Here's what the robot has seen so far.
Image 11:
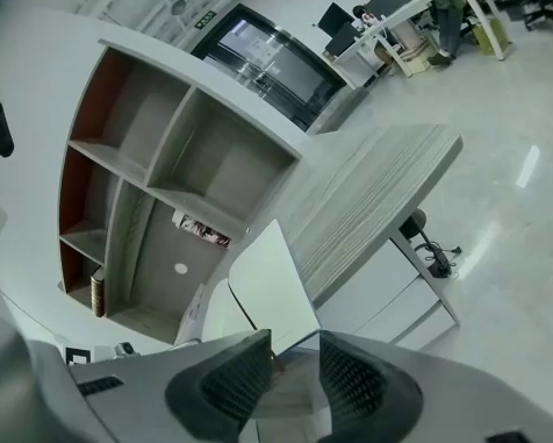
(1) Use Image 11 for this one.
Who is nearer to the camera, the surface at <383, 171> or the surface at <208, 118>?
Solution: the surface at <383, 171>
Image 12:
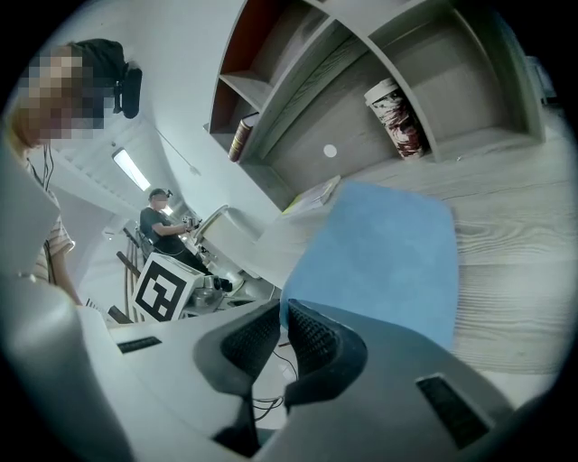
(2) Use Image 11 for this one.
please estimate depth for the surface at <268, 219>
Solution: 33.7 centimeters
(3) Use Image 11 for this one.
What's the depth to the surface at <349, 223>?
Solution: 13.5 centimeters
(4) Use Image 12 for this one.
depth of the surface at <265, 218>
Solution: 120.4 centimeters
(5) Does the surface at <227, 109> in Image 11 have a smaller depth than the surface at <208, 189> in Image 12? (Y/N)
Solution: Y
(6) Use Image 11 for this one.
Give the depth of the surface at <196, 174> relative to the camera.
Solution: 50.8 centimeters
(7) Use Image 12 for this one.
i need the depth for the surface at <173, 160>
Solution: 147.9 centimeters
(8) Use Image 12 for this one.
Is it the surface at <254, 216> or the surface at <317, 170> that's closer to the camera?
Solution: the surface at <317, 170>
